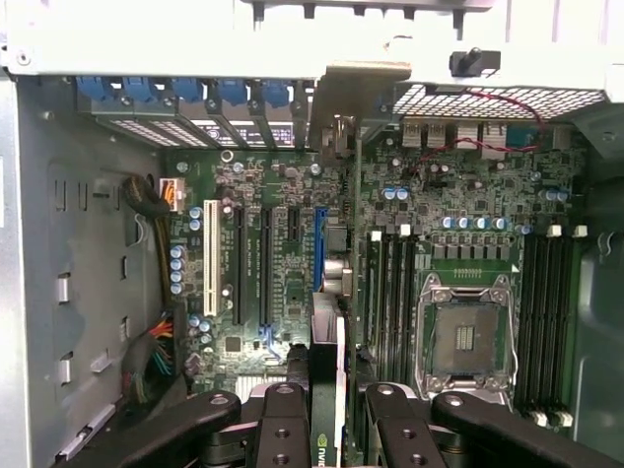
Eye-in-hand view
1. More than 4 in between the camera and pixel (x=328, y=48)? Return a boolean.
true
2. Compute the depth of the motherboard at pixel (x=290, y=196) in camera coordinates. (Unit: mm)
around 295 mm
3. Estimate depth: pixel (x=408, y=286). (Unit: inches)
around 11.8 in
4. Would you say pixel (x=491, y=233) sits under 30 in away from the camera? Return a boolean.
true
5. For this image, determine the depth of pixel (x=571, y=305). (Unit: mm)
around 305 mm
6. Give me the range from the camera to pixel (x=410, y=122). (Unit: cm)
around 27.0 cm
